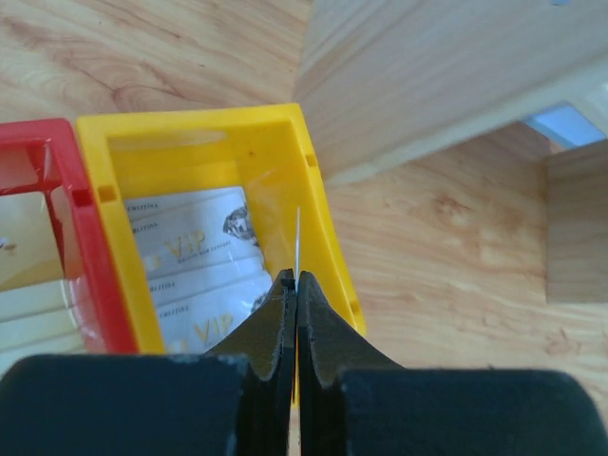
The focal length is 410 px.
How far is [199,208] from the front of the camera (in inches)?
10.64

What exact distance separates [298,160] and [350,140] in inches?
1.36

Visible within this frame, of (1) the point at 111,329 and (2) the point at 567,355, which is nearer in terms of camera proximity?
(1) the point at 111,329

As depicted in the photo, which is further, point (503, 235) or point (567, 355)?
point (567, 355)

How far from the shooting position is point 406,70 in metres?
0.217

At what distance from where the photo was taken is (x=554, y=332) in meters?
0.494

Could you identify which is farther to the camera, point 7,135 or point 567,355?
point 567,355

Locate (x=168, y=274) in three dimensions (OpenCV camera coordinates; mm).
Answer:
(-83, 28, 251)

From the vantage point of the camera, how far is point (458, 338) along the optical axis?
0.397 m

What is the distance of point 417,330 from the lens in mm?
369

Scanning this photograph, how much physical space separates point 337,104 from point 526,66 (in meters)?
0.132

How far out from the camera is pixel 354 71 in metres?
0.262

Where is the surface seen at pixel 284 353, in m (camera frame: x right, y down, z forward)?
(-0.004, 0.024, 0.078)

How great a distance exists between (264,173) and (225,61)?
10.6 cm

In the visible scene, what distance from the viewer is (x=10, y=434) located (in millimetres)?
29

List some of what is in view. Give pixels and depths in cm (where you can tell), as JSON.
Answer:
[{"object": "yellow bin", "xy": [203, 133], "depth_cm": 21.1}, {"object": "card", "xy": [297, 237]}]

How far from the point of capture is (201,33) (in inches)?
11.84

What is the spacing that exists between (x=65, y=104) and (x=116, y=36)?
0.060 metres
